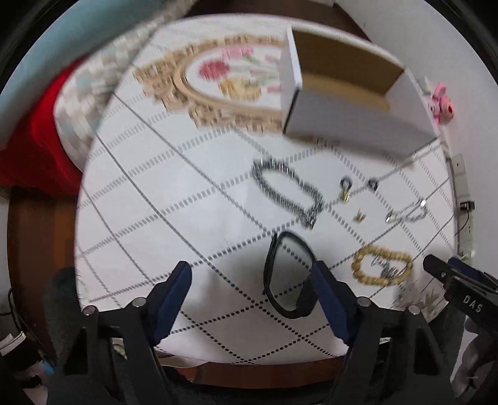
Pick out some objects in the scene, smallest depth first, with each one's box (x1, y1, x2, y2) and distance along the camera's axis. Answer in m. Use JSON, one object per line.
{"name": "black wristband", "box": [263, 231, 317, 319], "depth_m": 0.156}
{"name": "silver chain bracelet", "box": [252, 159, 323, 229], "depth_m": 0.176}
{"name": "ring", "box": [340, 176, 352, 191], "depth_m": 0.183}
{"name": "white cardboard box", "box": [280, 28, 439, 156], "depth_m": 0.201}

